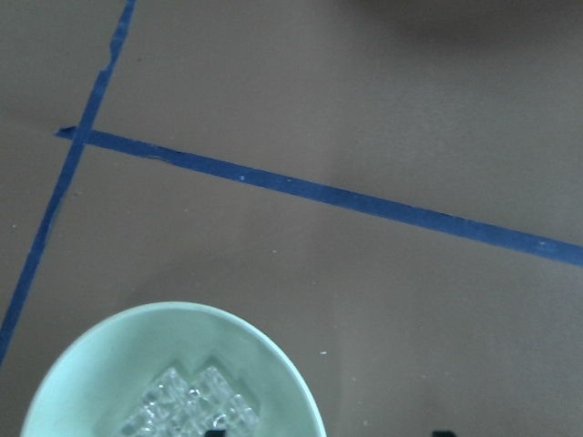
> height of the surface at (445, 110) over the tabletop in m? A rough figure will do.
It's 0.00 m up.
